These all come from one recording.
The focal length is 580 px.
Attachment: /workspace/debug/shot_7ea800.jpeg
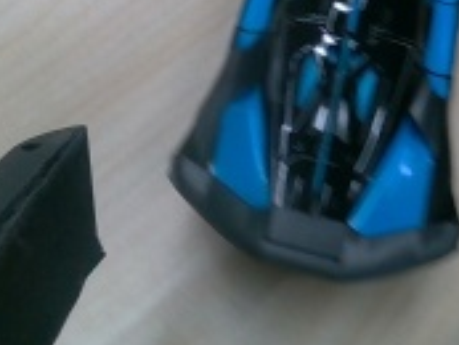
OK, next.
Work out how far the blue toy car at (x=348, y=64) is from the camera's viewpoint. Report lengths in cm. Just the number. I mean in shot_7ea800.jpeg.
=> 14.8
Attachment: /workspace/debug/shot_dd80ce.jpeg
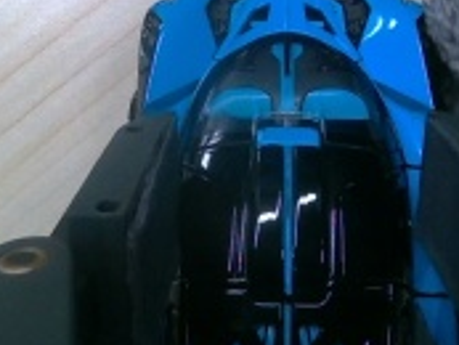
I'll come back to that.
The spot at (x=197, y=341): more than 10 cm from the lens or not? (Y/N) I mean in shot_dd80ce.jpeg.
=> N
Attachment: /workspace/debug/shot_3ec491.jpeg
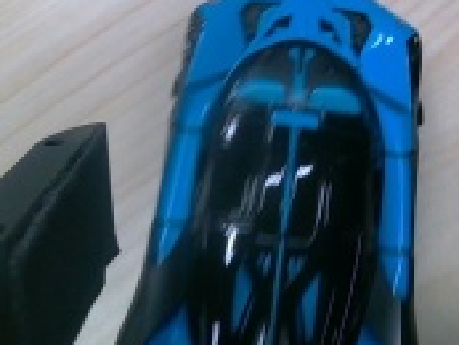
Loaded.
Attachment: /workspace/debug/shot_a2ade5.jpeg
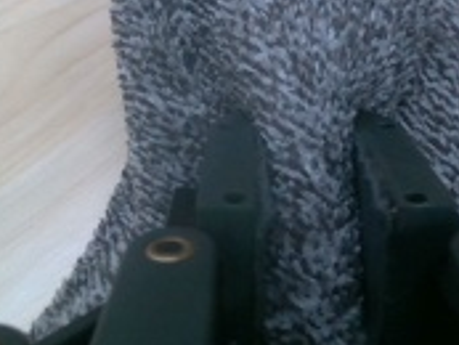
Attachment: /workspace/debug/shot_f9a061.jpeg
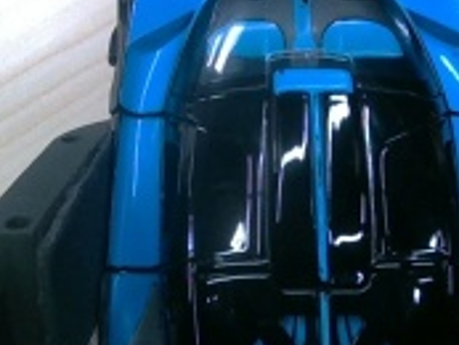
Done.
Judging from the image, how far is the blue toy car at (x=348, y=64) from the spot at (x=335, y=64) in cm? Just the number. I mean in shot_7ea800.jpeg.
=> 0.4
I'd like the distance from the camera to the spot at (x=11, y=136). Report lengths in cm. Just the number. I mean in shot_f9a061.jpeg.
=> 22.1
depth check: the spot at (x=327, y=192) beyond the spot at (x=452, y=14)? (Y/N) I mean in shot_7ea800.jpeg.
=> N
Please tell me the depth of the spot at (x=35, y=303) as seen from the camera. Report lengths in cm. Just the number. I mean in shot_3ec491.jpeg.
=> 7.4
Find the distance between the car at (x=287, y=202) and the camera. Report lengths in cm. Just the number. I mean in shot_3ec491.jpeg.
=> 12.9
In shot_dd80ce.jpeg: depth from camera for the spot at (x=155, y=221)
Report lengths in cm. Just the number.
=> 7.8
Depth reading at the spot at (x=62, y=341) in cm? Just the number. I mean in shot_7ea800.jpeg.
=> 15.2
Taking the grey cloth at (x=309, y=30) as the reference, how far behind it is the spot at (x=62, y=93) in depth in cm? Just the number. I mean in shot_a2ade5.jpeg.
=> 6.9
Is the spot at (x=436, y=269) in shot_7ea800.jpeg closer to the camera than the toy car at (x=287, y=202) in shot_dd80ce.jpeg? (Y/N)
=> N
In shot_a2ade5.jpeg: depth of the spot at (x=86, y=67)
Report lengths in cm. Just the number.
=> 15.0
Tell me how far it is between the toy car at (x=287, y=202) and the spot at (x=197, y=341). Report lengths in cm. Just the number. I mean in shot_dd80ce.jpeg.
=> 2.3
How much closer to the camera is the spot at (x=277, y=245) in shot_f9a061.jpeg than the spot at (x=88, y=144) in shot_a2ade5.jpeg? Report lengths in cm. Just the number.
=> 6.8
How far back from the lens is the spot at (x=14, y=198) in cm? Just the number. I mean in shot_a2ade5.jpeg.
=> 14.0
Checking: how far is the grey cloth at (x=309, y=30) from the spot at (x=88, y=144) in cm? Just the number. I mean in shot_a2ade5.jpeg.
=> 8.1
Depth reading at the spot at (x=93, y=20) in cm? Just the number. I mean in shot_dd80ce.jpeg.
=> 16.2
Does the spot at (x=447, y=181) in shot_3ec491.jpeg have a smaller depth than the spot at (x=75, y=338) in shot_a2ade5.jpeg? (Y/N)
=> N
